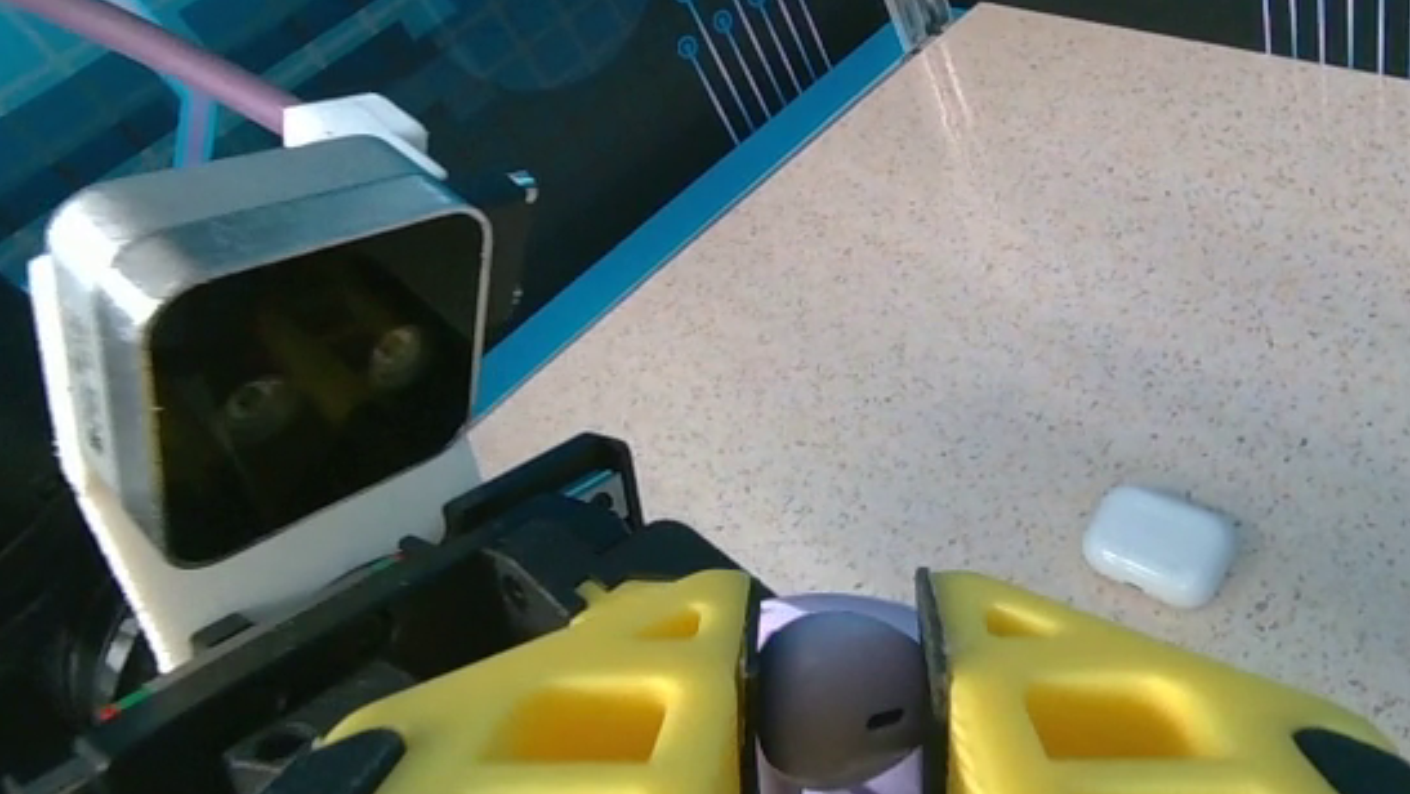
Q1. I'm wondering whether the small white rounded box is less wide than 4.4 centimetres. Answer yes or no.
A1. no

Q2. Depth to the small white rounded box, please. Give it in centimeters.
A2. Looks like 43 centimetres.

